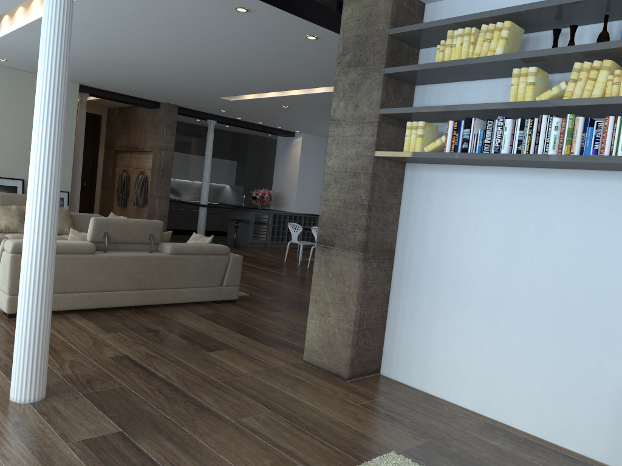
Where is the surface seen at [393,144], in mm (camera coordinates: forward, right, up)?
(4188, 645, 692)

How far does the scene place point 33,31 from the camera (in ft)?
21.4

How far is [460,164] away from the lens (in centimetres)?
390

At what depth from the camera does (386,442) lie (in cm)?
318

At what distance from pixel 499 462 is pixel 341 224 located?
200cm

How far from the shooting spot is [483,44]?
346 centimetres

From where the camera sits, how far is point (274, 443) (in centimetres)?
300

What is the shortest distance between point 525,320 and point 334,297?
142 centimetres

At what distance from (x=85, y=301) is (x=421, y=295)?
326 centimetres

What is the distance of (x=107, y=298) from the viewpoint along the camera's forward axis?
214 inches

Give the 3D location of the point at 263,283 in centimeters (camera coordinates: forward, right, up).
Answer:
(825, -72, -77)

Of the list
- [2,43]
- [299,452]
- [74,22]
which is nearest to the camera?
[299,452]

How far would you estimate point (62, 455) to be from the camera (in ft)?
8.62

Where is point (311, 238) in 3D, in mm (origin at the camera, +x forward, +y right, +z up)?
(14804, 25, -159)

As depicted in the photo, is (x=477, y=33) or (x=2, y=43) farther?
(x=2, y=43)

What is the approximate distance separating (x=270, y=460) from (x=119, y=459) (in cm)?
75

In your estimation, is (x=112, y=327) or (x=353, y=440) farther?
(x=112, y=327)

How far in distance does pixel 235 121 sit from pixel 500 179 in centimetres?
978

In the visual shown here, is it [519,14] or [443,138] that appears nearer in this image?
[519,14]

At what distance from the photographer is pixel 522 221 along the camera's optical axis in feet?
11.9

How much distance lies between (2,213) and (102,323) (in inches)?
151

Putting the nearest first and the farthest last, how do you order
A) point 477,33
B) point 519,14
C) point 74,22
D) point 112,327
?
point 519,14, point 477,33, point 112,327, point 74,22

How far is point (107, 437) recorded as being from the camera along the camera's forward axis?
2852 millimetres
